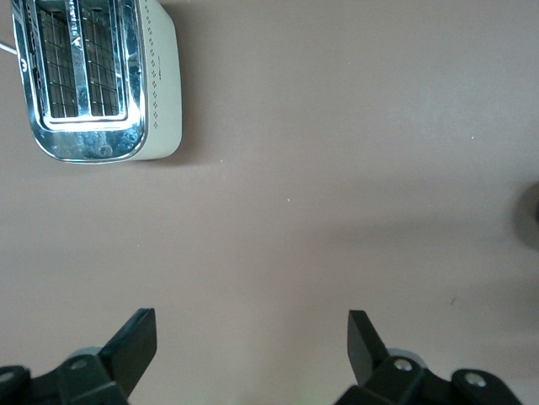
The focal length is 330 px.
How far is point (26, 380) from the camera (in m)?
0.102
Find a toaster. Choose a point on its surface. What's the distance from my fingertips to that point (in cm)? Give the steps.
Where the fingertips would meet: at (251, 329), depth ~ 16.4 cm
Toaster: at (99, 62), depth ~ 41.6 cm
Ahead = object depth - fingertip depth = 41.6 - 16.4 = 25.2 cm
Right of the fingertips ~ -21.1 cm
Down from the fingertips ~ -24.6 cm
Total distance = sqrt(ahead**2 + right**2 + down**2) = sqrt(25.2**2 + (-21.1)**2 + (-24.6)**2) = 41.1 cm
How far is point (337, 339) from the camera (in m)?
0.636
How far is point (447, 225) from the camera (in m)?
0.597
